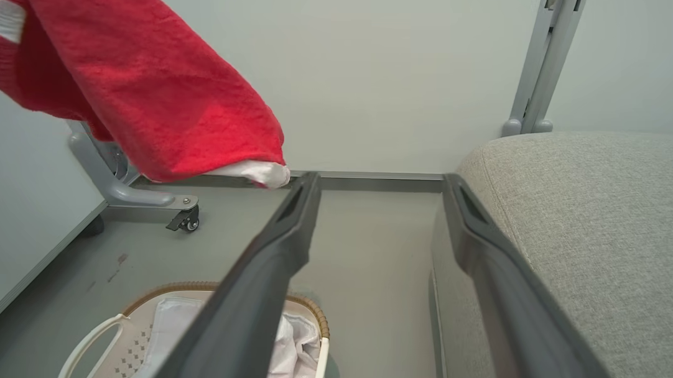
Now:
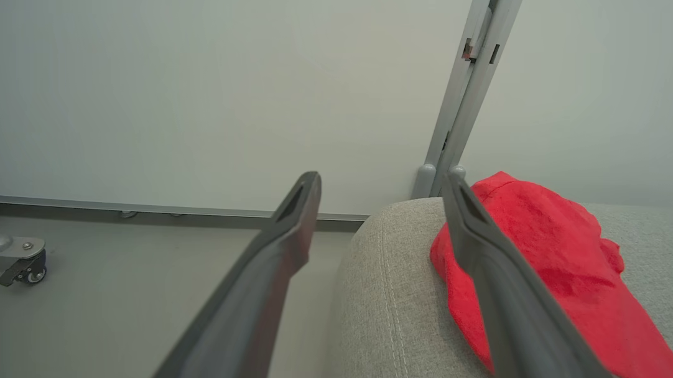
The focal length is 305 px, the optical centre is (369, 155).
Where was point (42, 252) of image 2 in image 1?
[196, 206]
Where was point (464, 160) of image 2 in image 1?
[550, 112]
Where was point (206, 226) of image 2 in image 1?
hidden
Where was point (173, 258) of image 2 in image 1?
hidden
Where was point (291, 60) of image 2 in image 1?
[383, 30]
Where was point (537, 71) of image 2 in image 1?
[626, 13]
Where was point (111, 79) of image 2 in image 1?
[242, 63]
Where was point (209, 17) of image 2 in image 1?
[316, 1]
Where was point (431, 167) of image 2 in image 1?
[517, 122]
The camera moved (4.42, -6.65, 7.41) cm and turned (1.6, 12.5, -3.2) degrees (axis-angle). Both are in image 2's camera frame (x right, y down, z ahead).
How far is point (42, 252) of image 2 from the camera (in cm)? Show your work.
In image 1: (196, 206)
Lens distortion: too large to triangulate
Depth by eye ≈ 52.1 cm
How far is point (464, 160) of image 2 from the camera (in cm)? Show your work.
In image 1: (550, 112)
Lens distortion: small
Corrected for the turn = (550, 112) rotated by (-1.6, -12.5, 3.2) degrees = (470, 132)
Parallax in y = 132 - 160 = -28 px
Pixels from centre = 132 - 155 = -23 px
Depth = (focal length · move down - pixels from centre · move ahead) / parallax = (305 · (-6.65) - (-23) · 7.41) / (-28) = (-2028.25 - (-170.43)) / (-28) = -1857.82 / (-28) = 66.4 cm
